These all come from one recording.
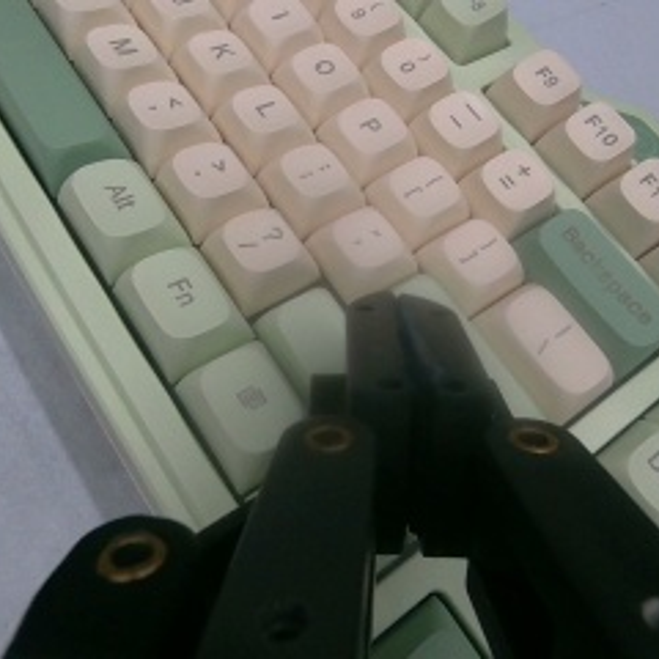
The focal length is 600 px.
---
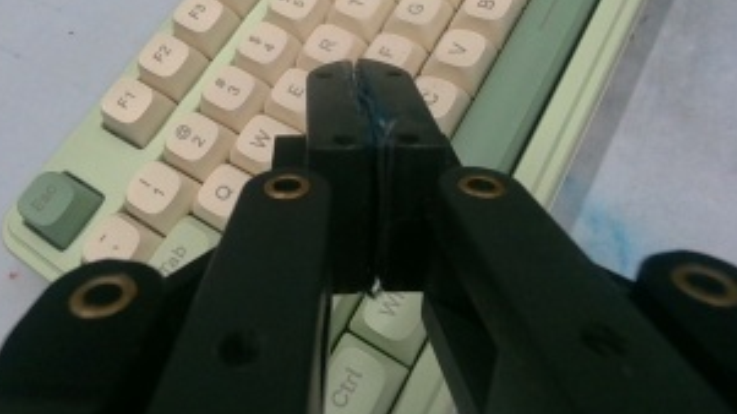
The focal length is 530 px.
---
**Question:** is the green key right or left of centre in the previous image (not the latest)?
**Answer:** right

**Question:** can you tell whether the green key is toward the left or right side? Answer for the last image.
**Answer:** left

